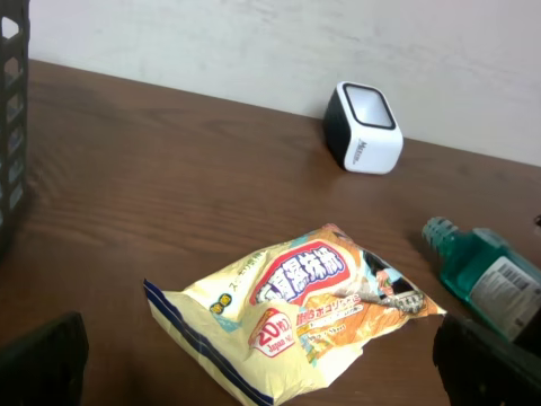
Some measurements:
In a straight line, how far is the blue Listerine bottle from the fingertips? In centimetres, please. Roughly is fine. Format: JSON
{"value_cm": 31}
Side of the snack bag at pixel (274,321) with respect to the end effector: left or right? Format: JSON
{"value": "right"}
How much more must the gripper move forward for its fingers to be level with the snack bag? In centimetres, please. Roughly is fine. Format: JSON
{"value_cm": 11}
